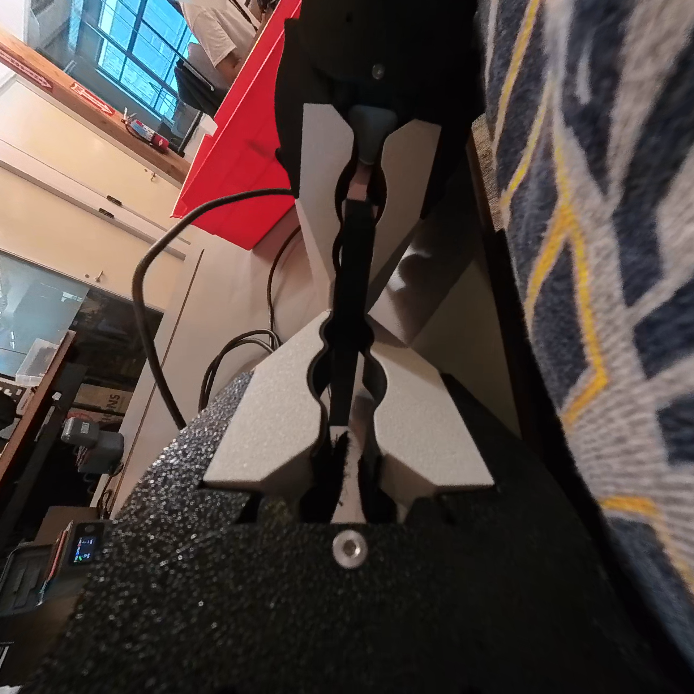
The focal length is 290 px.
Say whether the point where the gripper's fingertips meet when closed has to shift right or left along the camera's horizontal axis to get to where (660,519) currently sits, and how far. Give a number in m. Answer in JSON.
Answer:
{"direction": "right", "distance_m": 0.054}

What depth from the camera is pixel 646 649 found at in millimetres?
43

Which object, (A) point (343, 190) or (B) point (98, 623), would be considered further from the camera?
(A) point (343, 190)

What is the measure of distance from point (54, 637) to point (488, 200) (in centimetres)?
78.0

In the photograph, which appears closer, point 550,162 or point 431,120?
point 550,162

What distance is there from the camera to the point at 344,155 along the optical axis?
0.14 m

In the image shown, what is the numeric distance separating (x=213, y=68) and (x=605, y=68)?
7.102ft

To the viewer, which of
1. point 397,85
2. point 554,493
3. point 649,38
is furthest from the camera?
point 397,85

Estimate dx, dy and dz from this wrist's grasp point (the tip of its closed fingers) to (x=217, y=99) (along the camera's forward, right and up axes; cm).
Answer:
(139.7, -69.0, 130.1)

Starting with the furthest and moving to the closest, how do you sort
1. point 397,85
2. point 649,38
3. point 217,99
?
1. point 217,99
2. point 397,85
3. point 649,38

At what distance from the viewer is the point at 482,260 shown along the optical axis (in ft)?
0.50

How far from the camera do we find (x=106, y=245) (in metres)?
3.65

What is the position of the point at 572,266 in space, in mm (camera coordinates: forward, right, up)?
(61, 48, 17)

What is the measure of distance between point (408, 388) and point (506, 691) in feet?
0.20

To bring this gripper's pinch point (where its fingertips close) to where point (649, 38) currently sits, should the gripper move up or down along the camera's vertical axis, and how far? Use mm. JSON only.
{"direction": "up", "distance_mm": 27}

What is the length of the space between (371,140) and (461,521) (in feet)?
0.58

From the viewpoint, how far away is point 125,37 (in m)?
3.87

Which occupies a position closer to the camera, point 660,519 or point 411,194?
point 660,519

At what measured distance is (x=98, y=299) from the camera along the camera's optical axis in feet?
11.33

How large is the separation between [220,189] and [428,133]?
281 mm

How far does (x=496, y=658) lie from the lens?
3.9 centimetres

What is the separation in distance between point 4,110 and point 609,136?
563.9 cm

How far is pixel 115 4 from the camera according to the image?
368.6 centimetres

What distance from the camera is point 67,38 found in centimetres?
364.6

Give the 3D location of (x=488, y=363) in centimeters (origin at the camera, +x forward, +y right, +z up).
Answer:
(13.1, 6.4, -0.7)

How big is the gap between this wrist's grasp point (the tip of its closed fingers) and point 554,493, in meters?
0.11

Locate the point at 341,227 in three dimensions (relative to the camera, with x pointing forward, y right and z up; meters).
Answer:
(0.147, -0.003, 0.060)
